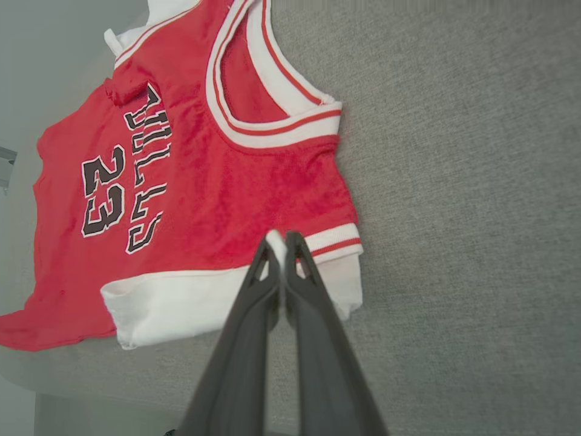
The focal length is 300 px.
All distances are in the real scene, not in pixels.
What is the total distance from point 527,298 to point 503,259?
18mm

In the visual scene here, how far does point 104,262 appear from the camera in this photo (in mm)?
271

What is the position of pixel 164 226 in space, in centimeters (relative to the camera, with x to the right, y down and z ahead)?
(-9.6, 0.6, 22.3)

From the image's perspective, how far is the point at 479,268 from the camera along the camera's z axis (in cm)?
13.8

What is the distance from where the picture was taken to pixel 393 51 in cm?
16.6

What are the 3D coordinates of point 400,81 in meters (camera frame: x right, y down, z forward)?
(0.059, -0.073, 0.162)

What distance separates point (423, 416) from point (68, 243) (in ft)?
1.192

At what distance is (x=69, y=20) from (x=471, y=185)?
86.0cm

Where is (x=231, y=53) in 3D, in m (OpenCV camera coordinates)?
(-0.045, -0.126, 0.225)

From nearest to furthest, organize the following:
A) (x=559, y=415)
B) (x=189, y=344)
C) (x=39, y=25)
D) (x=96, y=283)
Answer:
(x=559, y=415)
(x=189, y=344)
(x=96, y=283)
(x=39, y=25)

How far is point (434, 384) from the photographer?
148 millimetres

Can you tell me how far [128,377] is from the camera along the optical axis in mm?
267

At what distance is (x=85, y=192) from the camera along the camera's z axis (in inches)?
12.28

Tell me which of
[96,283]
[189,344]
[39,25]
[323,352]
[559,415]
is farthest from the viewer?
[39,25]

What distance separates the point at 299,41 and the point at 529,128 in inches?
5.63

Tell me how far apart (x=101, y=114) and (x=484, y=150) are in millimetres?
361

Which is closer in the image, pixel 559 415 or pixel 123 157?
pixel 559 415

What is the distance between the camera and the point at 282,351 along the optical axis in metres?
0.184

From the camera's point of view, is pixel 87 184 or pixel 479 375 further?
pixel 87 184

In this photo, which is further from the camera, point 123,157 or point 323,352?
point 123,157

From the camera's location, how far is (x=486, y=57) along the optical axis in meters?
0.144

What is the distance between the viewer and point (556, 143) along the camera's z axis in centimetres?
12.8

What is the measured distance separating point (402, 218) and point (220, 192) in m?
0.116
